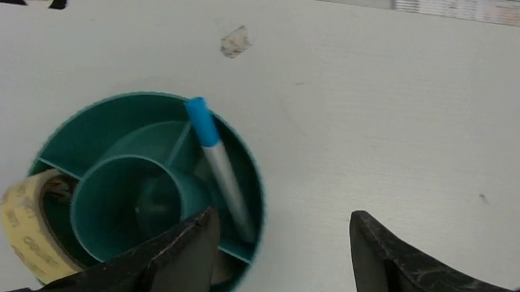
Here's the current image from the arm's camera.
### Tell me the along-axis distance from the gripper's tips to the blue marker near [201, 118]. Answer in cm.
Roughly 8.9 cm.

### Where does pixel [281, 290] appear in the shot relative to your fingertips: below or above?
Below.

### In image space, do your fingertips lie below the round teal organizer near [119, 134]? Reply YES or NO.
YES.

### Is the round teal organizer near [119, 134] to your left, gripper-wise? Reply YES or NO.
YES.

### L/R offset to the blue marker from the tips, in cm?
Left by 5.3 cm.

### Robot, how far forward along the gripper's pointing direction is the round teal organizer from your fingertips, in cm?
Roughly 10.8 cm.

